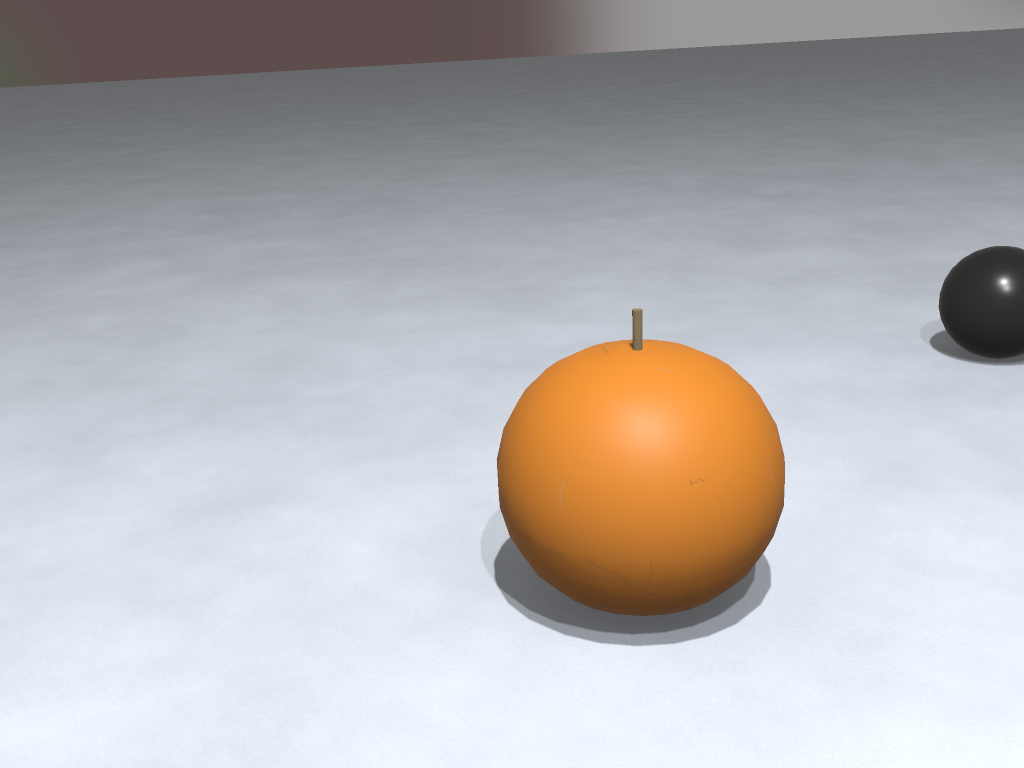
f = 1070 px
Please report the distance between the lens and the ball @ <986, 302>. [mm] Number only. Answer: 437
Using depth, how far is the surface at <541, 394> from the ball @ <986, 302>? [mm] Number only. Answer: 257
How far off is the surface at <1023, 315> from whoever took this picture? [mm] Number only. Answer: 433
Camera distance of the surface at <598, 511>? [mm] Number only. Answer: 244
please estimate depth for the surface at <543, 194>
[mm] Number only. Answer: 949
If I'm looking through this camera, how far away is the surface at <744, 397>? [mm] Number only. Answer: 259
